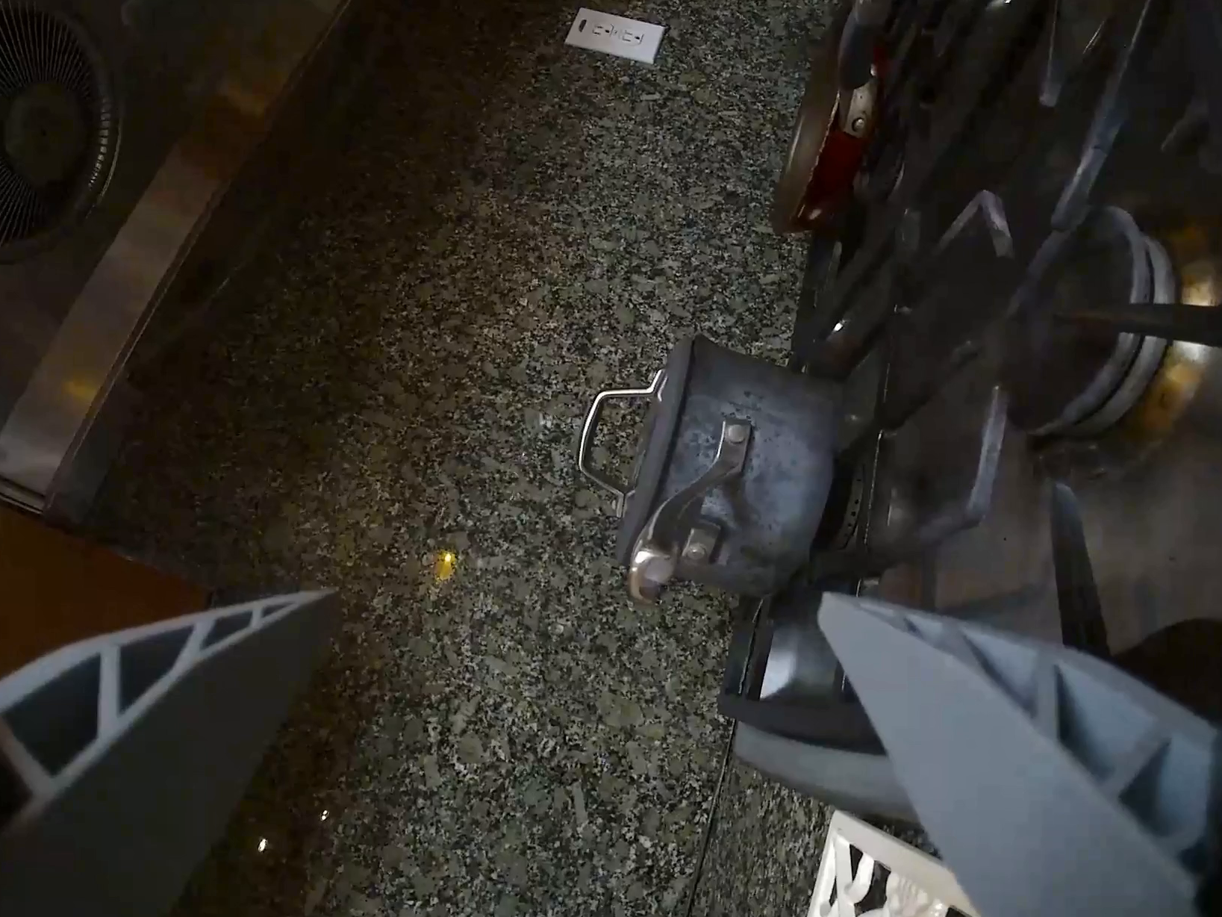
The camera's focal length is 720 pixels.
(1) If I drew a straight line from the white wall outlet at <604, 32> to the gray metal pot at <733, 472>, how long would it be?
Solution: About 0.710 m.
